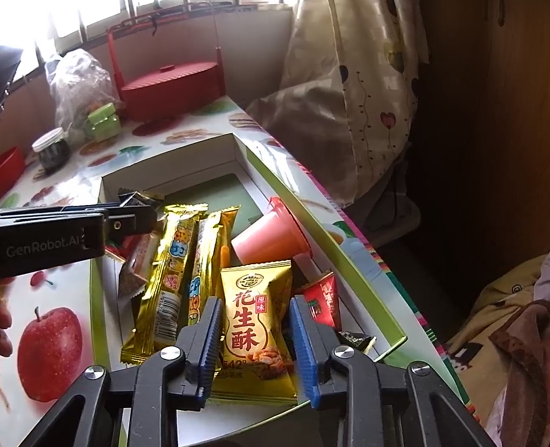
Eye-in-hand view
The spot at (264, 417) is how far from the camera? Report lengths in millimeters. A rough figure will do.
106
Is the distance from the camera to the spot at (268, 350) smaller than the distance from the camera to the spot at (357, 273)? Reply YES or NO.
YES
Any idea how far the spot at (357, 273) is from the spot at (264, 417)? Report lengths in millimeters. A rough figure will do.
92
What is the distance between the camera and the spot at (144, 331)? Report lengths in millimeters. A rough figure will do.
124
